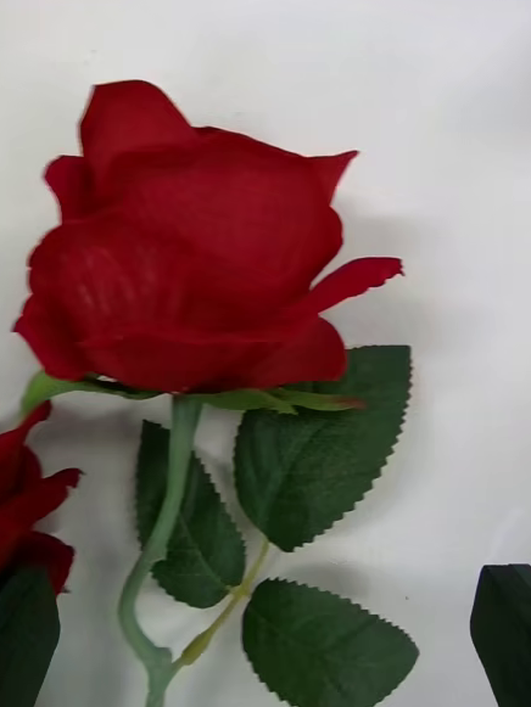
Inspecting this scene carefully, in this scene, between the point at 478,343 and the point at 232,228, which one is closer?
the point at 232,228

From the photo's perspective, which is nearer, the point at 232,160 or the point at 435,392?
the point at 232,160

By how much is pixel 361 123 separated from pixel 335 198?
24mm

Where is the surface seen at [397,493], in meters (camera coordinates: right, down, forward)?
(0.042, 0.044, 0.153)

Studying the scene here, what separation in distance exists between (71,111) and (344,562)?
0.549 ft

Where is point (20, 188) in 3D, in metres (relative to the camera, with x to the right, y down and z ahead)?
(-0.078, -0.053, 0.148)

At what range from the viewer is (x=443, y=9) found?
14.1 cm

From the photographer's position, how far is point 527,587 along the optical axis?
0.291 ft

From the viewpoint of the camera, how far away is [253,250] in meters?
0.089

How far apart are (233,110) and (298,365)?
91mm

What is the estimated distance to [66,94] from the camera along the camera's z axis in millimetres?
145

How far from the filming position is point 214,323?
0.091m

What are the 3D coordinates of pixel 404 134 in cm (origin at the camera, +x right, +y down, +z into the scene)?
(4.2, -6.7, 14.5)

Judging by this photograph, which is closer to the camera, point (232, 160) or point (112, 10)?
point (232, 160)

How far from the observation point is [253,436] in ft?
0.458

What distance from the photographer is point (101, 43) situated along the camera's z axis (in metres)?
0.144

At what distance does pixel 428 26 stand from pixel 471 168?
45 mm

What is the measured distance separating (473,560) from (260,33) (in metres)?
0.178

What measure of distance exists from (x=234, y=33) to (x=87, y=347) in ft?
0.371

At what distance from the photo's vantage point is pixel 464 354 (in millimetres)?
150

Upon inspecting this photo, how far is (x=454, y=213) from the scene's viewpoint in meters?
0.146
